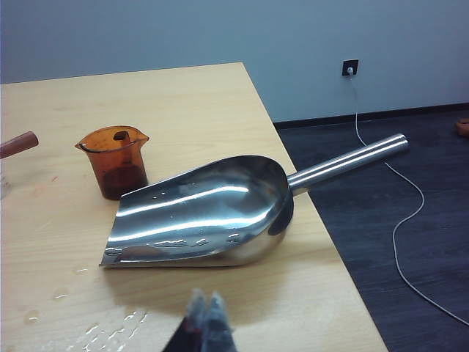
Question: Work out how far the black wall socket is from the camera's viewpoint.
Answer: 191.8 centimetres

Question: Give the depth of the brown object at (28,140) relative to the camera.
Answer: 39.6 centimetres

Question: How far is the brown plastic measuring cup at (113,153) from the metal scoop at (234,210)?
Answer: 13.2 centimetres

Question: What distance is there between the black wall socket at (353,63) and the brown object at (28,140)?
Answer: 186.9 centimetres

